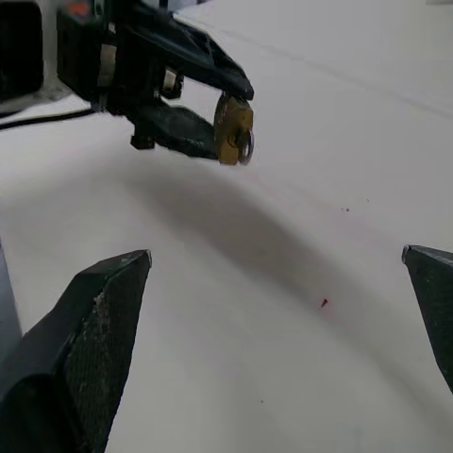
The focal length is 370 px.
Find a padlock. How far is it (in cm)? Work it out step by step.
Pixel: (232, 127)
Edges: (233, 96), (233, 164)
Apparent size = 164 - 96 = 68 px
Physical size ≈ 2.9 cm
Depth = focal length · physical size / apparent size = 370 · 2.9 / 68 = 15.8 cm
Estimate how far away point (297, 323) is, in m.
0.205
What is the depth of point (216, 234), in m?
0.262
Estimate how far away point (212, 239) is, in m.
0.260
